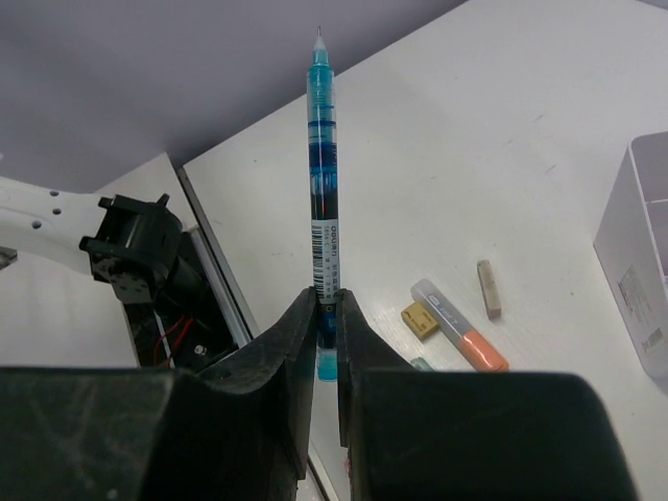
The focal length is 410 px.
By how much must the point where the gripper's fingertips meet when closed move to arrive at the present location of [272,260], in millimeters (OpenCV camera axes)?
(-80, -3, 353)

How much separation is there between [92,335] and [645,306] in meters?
0.59

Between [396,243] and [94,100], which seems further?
[94,100]

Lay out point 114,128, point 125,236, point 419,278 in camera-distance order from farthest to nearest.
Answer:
point 114,128 → point 419,278 → point 125,236

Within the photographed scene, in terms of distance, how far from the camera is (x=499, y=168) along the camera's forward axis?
0.49 metres

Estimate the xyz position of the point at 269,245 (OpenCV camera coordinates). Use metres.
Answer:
(-0.092, -0.002, 0.516)

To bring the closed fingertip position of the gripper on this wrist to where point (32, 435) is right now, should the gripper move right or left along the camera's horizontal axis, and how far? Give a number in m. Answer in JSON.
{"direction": "left", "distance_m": 0.018}

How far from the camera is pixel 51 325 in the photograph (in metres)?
0.54

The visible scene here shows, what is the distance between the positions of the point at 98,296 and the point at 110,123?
0.26 meters

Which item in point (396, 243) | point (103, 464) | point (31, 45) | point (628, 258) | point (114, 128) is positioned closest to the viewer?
point (103, 464)

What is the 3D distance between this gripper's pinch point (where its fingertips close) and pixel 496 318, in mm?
291

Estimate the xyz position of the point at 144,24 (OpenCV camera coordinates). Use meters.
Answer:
(-0.266, -0.299, 0.543)

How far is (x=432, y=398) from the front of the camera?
0.03m

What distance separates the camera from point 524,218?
444mm

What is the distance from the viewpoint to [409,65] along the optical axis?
0.65 meters

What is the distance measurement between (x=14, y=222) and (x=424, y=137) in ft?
1.51

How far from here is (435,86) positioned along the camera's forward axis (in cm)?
60.2

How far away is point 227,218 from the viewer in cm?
56.3

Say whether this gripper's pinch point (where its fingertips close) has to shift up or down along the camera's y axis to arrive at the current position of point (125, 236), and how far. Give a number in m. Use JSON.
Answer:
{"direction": "up", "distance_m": 0.029}

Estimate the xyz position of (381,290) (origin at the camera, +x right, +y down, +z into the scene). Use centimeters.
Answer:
(4.1, 4.6, 44.1)

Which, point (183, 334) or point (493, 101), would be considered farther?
point (493, 101)

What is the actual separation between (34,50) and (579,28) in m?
0.74

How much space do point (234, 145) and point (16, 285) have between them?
384 millimetres

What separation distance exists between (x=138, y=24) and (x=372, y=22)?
0.37 meters

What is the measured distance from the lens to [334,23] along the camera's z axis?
66.9 cm

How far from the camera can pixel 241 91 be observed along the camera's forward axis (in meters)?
0.67

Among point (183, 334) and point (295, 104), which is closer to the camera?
point (183, 334)
